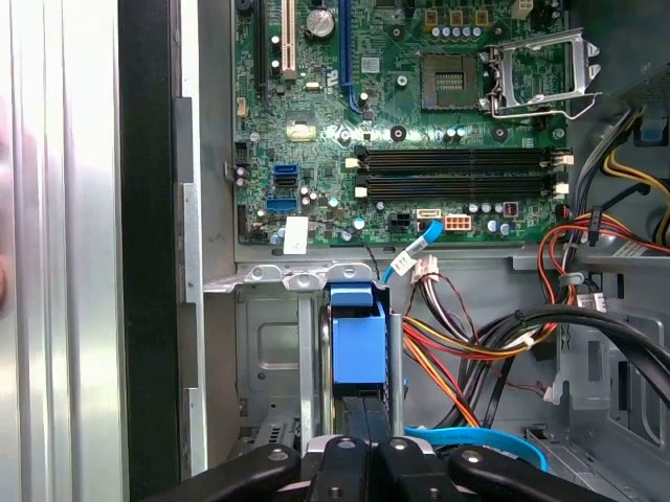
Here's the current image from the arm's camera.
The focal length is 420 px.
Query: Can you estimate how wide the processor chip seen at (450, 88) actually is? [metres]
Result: approx. 0.041 metres
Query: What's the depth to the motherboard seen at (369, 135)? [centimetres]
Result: approx. 30.5 centimetres
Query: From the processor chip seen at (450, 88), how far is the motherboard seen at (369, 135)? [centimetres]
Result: approx. 7.1 centimetres
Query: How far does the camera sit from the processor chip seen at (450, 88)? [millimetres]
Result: approx. 306 millimetres
